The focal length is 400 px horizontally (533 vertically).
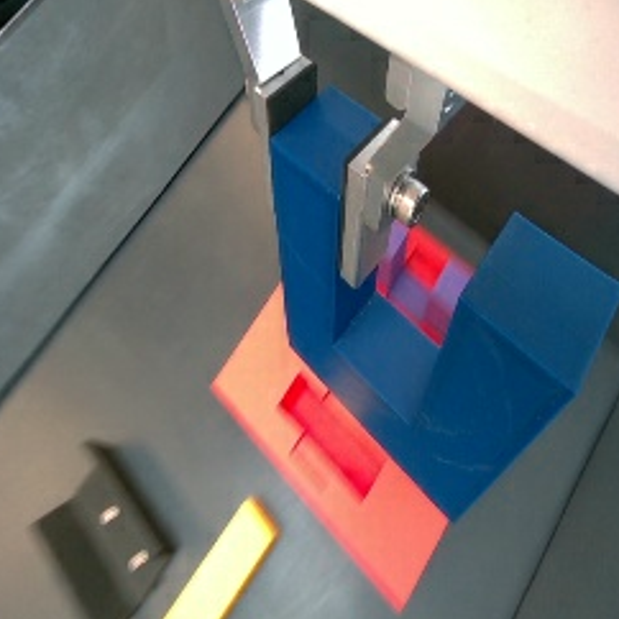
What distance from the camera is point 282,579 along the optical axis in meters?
0.396

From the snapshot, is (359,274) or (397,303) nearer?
(359,274)

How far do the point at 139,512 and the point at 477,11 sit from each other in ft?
1.393

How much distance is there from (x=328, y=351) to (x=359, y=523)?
0.218 m

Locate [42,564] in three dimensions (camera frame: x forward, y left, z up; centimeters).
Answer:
(42.5, 29.0, -20.8)

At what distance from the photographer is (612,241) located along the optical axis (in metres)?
0.365

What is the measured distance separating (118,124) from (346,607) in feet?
1.631

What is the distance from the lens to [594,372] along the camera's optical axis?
416 mm

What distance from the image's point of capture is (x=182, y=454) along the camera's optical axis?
1.446 feet

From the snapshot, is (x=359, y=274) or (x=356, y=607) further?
(x=356, y=607)

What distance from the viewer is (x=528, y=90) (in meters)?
0.062

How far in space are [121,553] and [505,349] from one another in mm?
439

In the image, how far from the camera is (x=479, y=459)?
0.439ft

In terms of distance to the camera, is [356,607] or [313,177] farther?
[356,607]

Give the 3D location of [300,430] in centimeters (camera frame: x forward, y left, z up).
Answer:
(38.2, 0.9, -8.7)

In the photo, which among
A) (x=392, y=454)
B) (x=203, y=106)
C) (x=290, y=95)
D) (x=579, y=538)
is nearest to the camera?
(x=290, y=95)

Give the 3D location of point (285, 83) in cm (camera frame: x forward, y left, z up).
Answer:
(12.4, 0.8, 5.3)

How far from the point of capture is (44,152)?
471 millimetres

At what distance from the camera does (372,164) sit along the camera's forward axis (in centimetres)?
10.8

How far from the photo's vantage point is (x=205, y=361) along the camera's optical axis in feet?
1.533

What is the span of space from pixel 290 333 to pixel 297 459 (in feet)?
0.655

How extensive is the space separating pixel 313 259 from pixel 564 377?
0.272 ft

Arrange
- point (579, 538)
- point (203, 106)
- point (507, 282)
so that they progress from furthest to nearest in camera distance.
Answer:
1. point (203, 106)
2. point (579, 538)
3. point (507, 282)
